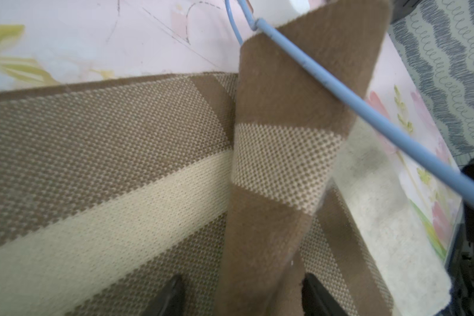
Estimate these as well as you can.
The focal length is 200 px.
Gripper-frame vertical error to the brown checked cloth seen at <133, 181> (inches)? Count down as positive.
-1.6
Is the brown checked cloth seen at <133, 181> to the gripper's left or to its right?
left
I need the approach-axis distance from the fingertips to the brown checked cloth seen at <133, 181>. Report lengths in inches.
0.9
